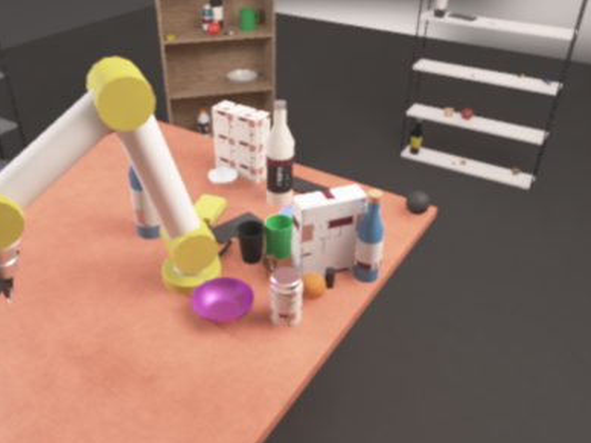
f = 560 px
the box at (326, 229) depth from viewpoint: 128 cm
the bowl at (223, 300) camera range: 127 cm
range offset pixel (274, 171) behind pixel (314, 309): 28 cm
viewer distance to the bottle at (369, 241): 127 cm
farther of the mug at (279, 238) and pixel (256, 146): pixel (256, 146)
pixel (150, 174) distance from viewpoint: 111 cm
